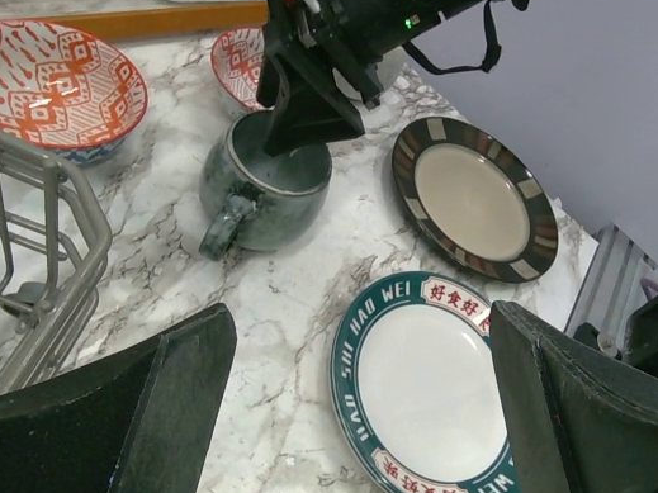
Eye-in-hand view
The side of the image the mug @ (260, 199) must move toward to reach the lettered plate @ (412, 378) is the right.
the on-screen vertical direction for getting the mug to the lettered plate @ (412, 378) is down
